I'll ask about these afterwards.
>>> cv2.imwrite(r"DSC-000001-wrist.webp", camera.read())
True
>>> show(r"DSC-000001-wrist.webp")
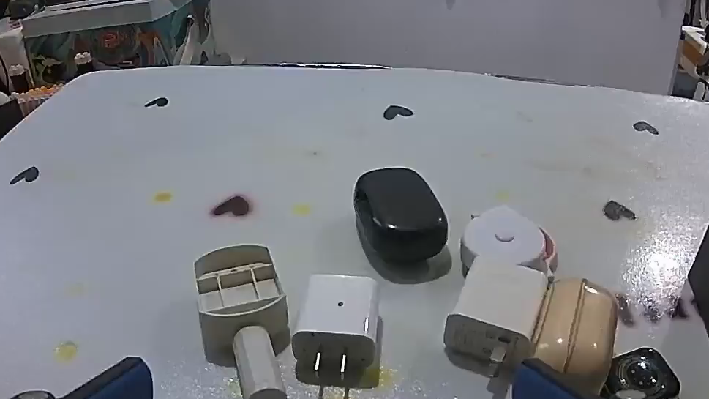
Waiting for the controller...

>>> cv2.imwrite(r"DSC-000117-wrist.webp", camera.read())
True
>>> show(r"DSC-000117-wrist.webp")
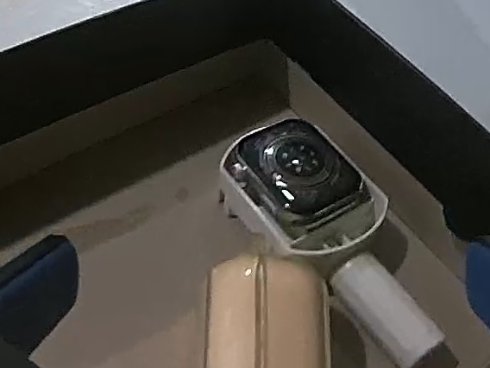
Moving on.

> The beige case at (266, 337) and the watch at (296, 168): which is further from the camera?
watch
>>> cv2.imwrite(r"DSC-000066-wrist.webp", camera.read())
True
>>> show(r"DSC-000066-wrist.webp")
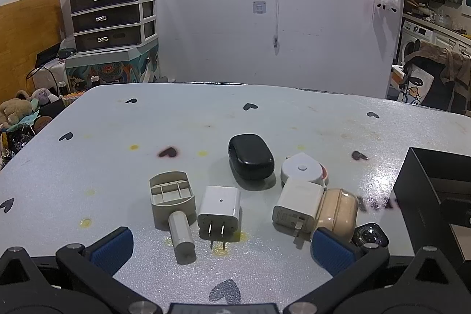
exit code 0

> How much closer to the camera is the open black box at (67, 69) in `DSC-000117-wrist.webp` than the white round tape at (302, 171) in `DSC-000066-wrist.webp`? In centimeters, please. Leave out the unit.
9.1
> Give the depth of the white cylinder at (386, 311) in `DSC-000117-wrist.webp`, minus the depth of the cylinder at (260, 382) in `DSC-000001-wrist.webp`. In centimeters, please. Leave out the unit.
-3.3
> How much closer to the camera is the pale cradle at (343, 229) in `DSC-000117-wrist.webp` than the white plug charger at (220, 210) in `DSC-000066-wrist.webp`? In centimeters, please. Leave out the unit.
4.0
